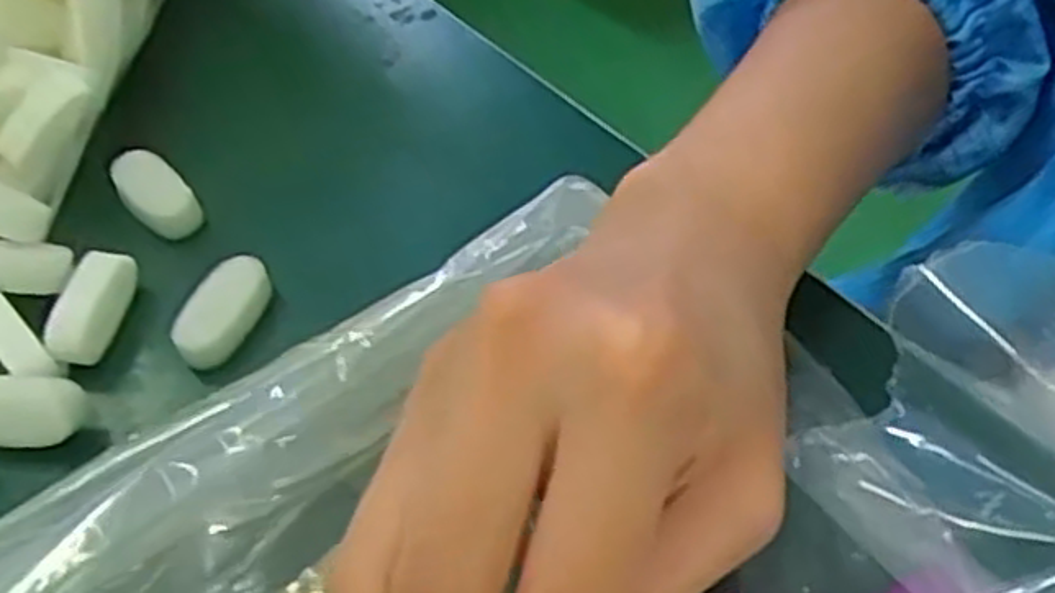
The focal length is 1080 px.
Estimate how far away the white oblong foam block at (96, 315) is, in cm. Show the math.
Endpoints: (117, 254), (63, 362)
Physical span ≈ 3.4 cm
Apparent span = sqrt((117 - 63)^2 + (362 - 254)^2) = 121 px
Depth = focal length * physical span / apparent span = 1080 * 3.4 / 121 = 30.3 cm
